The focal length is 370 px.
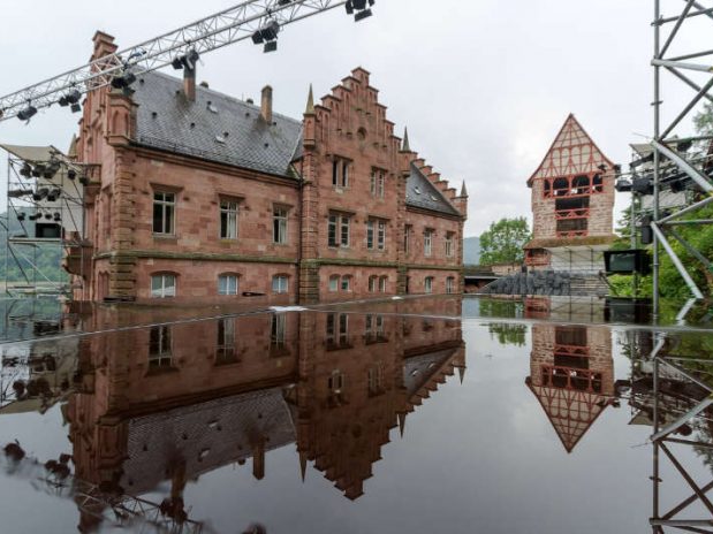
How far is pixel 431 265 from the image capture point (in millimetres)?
29000

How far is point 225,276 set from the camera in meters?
17.6

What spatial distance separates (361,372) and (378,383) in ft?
1.43

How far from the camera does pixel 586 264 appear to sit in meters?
36.6

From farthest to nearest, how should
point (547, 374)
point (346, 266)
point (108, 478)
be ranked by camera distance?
point (346, 266) → point (547, 374) → point (108, 478)

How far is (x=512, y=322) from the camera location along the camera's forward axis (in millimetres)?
8904

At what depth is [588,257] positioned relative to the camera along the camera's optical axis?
121ft

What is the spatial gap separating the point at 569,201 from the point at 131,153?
4219cm

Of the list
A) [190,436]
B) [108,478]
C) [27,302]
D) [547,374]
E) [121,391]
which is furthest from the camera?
[27,302]

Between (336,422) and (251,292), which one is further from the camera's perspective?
(251,292)

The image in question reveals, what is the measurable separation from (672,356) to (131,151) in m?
17.6

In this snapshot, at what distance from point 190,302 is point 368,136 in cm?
1444

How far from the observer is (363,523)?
1.80 metres

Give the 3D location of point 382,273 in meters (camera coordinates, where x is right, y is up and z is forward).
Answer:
(1.67, -0.40, 24.00)

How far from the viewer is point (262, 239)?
18847mm

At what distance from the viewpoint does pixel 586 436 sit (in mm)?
2820

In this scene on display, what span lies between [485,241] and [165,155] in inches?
2453

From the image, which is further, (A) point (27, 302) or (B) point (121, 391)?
(A) point (27, 302)

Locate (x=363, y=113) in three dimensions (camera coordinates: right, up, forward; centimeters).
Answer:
(40, 938, 2285)

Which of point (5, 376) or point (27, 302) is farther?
point (27, 302)

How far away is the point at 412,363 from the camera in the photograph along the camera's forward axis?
499 centimetres

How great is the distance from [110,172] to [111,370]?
49.2ft

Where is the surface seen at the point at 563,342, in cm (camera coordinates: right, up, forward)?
(343, -125, 631)
